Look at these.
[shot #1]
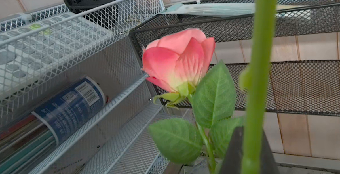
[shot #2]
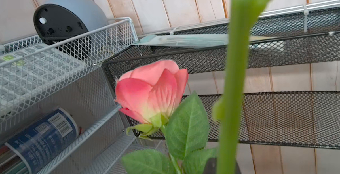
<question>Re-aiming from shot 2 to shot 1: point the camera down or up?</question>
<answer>down</answer>
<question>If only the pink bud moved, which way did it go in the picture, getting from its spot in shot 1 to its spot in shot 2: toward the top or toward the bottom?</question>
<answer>toward the bottom</answer>
